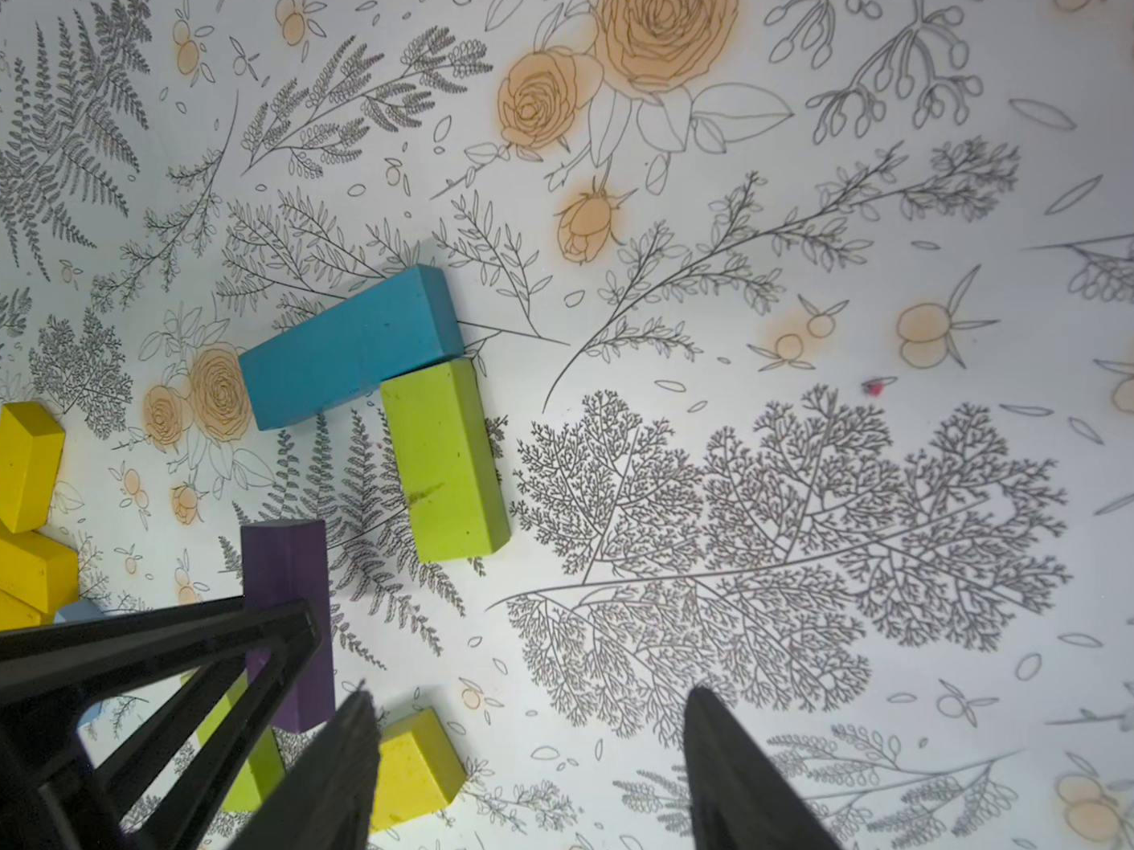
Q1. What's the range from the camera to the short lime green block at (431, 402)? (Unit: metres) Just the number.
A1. 0.177

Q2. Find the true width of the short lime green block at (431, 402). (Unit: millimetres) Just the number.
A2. 33

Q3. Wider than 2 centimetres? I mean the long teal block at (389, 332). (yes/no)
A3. yes

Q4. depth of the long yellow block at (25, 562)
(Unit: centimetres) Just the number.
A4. 29.0

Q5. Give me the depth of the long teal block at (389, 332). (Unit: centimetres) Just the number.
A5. 18.0

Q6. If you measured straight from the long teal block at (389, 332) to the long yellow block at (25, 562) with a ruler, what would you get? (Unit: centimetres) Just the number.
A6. 26.9

